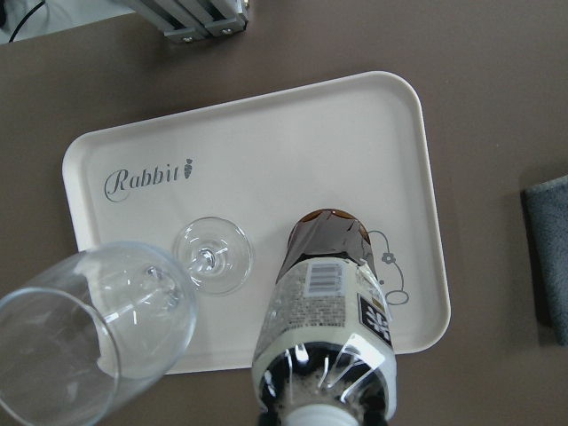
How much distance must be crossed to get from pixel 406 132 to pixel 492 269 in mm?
127

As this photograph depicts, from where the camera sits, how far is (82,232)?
378 millimetres

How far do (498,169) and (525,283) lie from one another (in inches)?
3.61

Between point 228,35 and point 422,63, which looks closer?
point 422,63

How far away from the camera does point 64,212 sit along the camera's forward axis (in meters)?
0.386

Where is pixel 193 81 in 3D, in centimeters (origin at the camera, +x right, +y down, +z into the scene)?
(-7.9, -11.1, 35.0)

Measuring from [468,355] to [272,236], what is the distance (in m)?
0.187

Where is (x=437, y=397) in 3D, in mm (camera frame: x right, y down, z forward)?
(127, 155, 342)

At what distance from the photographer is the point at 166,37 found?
350 millimetres

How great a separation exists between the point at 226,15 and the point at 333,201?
16.6cm

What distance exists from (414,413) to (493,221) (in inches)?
6.82

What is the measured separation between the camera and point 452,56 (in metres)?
0.312

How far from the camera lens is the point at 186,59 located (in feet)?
1.146

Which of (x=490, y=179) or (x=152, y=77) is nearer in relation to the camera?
(x=490, y=179)

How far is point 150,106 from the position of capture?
36.0 centimetres

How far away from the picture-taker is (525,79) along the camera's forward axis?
30.4 centimetres

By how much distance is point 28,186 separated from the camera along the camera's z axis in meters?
0.390

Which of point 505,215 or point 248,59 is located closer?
point 505,215

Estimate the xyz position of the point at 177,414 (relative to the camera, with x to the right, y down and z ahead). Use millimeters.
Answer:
(-101, 191, 387)

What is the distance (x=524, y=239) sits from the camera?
1.038 feet

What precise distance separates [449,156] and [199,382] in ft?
0.967
